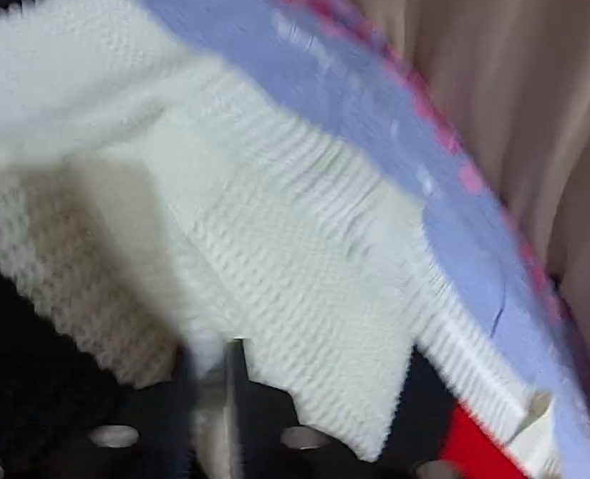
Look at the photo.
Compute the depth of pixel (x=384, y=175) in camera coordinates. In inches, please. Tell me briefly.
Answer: 11.6 inches, roughly.
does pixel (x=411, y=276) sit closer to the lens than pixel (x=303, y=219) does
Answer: no
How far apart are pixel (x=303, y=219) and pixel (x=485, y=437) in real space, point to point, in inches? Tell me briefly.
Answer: 7.3 inches
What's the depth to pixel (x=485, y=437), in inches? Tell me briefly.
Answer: Looks like 9.7 inches.
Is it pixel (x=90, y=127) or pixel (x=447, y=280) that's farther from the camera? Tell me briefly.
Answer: Pixel (x=447, y=280) is further.
